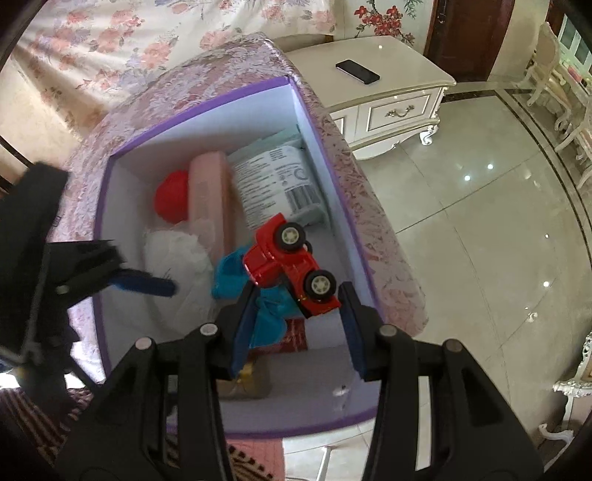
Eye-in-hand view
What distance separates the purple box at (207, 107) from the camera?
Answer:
20 cm
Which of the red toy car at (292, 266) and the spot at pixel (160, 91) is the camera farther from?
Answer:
The spot at pixel (160, 91)
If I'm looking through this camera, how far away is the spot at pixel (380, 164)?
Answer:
105 cm
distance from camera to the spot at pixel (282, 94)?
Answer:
21 cm
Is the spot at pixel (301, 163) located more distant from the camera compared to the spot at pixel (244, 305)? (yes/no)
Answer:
Yes
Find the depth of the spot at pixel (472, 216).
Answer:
89 cm
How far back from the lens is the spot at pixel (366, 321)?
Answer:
9 cm
